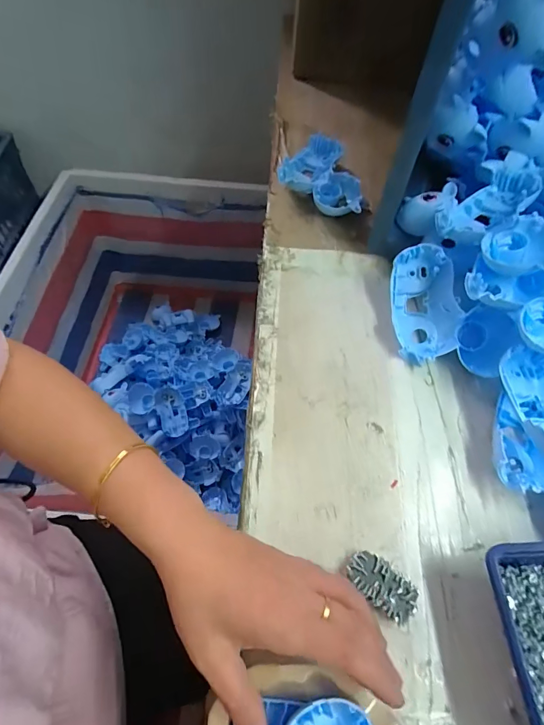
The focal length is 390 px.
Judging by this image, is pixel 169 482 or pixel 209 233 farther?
pixel 209 233

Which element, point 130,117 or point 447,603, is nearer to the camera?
point 447,603

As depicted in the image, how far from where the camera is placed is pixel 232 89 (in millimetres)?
890

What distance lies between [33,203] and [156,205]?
1.424ft

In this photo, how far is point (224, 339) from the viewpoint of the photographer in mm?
1310

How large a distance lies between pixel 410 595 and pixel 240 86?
1.008 metres

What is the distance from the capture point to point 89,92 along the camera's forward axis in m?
0.923

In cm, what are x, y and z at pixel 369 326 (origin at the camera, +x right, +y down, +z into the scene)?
(11.1, -4.2, 44.8)

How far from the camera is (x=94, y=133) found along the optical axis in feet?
3.635

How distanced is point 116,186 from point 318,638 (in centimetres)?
109.1

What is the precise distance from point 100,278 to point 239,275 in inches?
17.73

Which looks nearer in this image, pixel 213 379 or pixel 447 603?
pixel 447 603

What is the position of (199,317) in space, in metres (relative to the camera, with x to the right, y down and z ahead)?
(-0.232, -0.146, 1.257)

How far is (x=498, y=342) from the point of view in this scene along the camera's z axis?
0.402 m

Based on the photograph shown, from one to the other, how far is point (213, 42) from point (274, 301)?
1.885 ft

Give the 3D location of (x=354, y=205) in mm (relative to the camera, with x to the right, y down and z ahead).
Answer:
(107, -204, 507)

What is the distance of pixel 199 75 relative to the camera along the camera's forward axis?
822 mm

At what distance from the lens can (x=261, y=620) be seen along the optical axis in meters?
0.225

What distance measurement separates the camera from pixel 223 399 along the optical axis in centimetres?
96.1

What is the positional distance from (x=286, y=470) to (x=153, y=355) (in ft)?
2.737

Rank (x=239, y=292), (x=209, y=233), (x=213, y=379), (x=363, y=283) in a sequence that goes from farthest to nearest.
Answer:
(x=239, y=292)
(x=209, y=233)
(x=213, y=379)
(x=363, y=283)

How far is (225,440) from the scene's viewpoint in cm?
99.7

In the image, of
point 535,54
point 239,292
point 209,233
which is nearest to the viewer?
point 535,54
